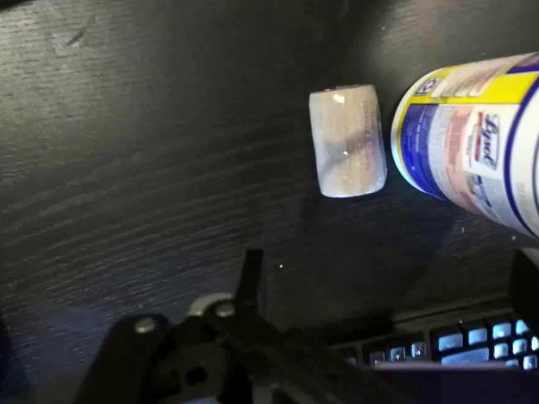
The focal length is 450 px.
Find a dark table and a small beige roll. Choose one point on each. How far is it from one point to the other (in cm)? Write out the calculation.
Dark table: pixel (124, 153), depth ≈ 33.3 cm
Small beige roll: pixel (347, 141), depth ≈ 34.0 cm
Gap in the image plane ≈ 16.5 cm
Depth gap = 34.0 - 33.3 = 0.7 cm
Distance = √(gap in the image plane² + depth gap²) = √(16.5² + 0.7²) = 16.5 cm
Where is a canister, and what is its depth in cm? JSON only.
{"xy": [475, 135], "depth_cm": 24.9}
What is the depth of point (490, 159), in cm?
23.6
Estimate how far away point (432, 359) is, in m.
0.401
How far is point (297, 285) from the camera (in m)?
0.384
